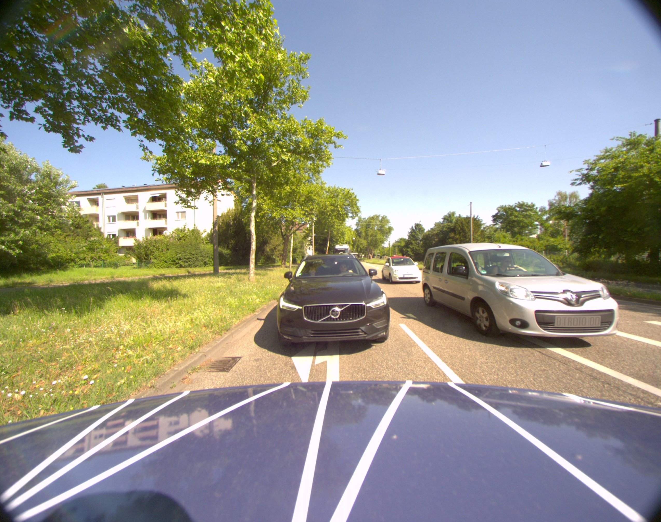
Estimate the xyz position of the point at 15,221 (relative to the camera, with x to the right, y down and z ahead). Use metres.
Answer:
(-20.23, -2.55, 15.14)

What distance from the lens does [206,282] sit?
1347 centimetres

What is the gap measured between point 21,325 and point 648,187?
26113 mm

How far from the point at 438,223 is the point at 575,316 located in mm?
60000

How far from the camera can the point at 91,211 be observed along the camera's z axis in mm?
39458

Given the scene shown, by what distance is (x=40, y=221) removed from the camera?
14.8 meters

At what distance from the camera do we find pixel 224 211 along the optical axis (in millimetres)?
39489

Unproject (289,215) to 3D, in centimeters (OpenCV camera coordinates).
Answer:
(-363, -404, 2094)

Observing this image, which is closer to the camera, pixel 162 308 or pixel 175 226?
pixel 162 308

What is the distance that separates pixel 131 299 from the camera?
7841 millimetres

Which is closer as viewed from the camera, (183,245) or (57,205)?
(57,205)

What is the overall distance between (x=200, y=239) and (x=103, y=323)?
96.2 ft

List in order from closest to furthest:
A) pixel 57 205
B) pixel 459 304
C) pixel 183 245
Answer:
pixel 459 304 → pixel 57 205 → pixel 183 245

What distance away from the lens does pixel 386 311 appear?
149 inches

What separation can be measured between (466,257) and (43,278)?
79.5 ft

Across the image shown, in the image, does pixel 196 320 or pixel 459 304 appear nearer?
pixel 459 304

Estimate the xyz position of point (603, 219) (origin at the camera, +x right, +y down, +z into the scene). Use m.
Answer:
(18.35, -2.75, 16.05)

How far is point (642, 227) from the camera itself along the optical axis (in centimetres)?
1368

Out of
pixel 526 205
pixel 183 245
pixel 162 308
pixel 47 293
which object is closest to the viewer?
pixel 162 308

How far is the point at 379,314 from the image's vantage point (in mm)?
3736

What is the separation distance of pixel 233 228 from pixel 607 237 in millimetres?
38838

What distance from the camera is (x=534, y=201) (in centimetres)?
4898

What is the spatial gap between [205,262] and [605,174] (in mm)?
36798
